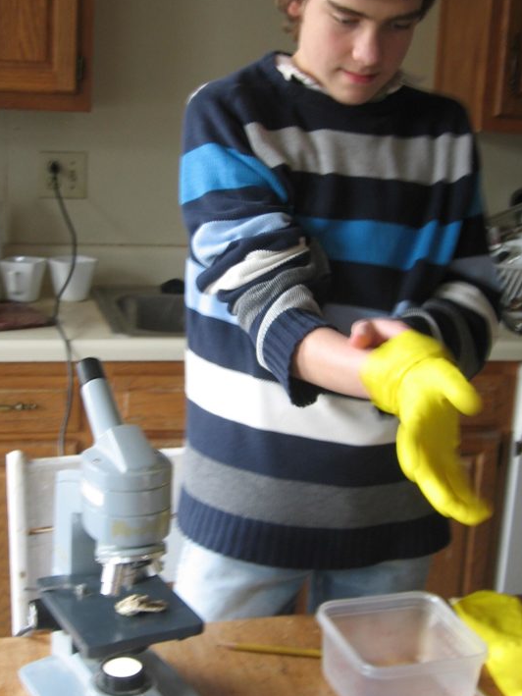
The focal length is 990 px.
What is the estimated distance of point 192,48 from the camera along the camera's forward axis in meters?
2.45

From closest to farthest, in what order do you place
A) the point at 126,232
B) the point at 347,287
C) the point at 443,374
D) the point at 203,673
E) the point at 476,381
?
the point at 443,374, the point at 203,673, the point at 347,287, the point at 476,381, the point at 126,232

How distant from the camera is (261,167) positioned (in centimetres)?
108

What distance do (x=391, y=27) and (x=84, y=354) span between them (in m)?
1.04

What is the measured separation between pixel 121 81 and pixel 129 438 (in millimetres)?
1771

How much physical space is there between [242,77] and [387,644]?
2.13ft

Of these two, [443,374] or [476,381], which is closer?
[443,374]

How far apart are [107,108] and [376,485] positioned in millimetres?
1550

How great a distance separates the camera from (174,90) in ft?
8.07

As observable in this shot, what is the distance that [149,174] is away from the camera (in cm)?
249

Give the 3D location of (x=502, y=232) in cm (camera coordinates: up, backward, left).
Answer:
(28, -239, -58)

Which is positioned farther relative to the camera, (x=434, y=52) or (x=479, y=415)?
(x=434, y=52)

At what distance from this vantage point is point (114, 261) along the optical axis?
8.21 ft

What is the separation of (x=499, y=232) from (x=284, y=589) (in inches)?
56.9

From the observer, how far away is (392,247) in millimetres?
1165

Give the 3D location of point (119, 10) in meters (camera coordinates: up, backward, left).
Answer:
(0.81, -2.38, 0.34)

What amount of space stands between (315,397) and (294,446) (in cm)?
15

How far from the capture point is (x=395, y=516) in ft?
3.90

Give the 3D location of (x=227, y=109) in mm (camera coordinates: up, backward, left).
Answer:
(267, -1109, 38)

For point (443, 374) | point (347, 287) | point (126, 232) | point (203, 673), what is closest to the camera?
point (443, 374)

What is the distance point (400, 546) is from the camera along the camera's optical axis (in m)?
1.19

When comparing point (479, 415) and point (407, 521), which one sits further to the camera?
point (479, 415)

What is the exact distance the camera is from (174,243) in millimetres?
2540
